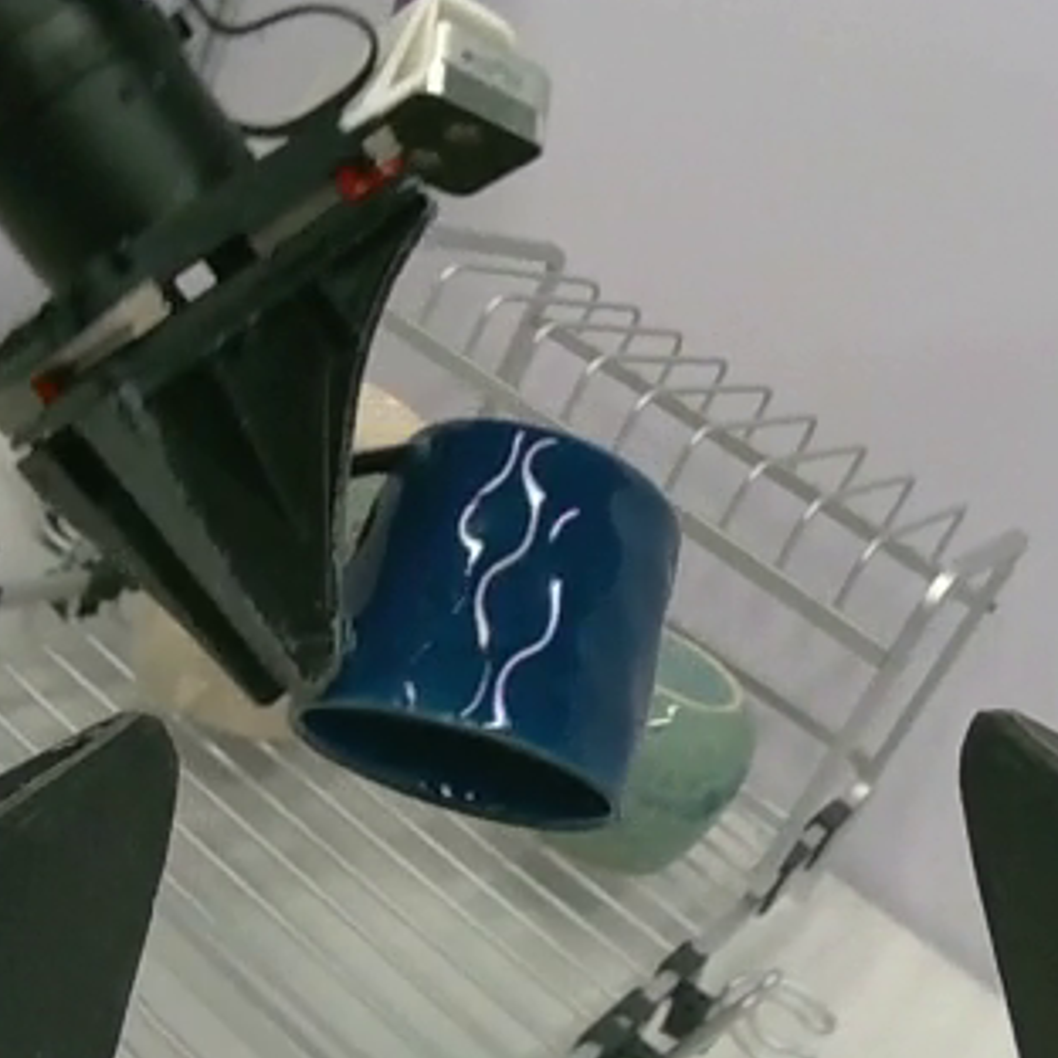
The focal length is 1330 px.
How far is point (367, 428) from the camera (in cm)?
58.2
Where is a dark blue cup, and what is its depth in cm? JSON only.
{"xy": [513, 564], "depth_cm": 31.3}
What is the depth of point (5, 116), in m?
0.269
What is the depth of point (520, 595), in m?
0.311
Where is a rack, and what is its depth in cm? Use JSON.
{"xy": [391, 1002], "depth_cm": 52.6}
